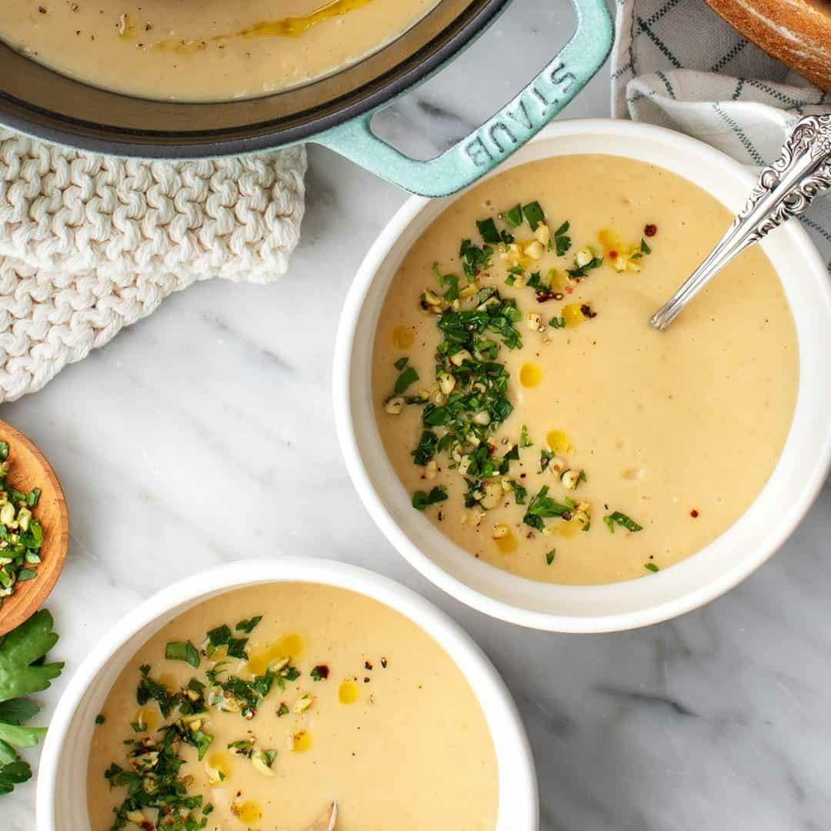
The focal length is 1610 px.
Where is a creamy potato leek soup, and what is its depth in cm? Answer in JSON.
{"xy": [582, 371], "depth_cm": 48.5}
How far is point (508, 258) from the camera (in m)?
0.49
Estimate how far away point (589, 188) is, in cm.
48.7
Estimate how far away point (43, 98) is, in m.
0.42
